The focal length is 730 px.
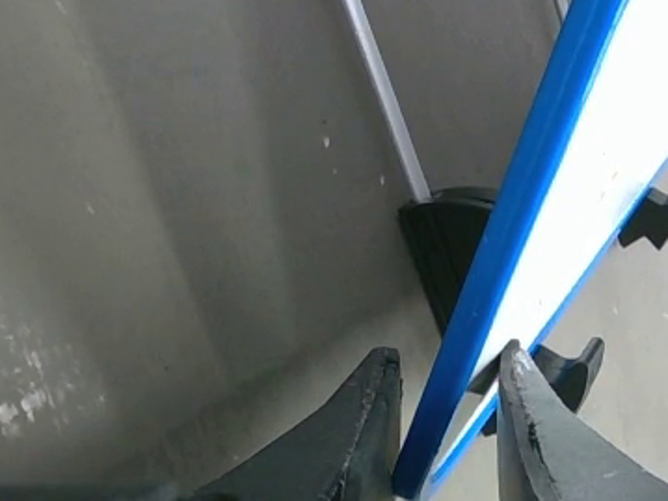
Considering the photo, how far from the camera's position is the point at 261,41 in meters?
0.16

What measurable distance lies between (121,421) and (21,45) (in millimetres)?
61

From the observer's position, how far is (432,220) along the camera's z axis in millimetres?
190

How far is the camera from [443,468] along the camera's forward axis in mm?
140

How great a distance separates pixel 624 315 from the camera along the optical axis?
315 millimetres

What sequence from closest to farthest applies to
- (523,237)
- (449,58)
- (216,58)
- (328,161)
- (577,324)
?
1. (523,237)
2. (216,58)
3. (328,161)
4. (449,58)
5. (577,324)

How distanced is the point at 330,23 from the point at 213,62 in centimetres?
4.3

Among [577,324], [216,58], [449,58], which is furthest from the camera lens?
[577,324]

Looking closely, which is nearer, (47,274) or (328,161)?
(47,274)

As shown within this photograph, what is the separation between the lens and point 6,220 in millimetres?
115

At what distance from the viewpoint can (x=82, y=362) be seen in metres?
0.12

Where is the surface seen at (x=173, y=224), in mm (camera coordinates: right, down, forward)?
(-29, -5, 138)

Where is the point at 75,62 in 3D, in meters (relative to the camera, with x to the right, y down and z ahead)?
(-0.042, -0.031, 0.127)

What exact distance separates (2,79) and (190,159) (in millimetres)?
35

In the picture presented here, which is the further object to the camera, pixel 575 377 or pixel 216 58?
pixel 575 377

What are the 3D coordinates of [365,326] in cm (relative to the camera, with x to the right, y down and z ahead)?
(0.8, 1.8, 17.5)

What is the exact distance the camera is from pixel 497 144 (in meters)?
0.24

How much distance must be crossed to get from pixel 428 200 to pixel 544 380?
0.08m

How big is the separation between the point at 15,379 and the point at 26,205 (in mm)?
26

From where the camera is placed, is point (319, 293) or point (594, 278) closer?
point (319, 293)

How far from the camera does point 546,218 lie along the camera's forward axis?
115 mm

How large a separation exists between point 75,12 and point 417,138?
103 mm

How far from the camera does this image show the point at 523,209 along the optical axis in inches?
4.18
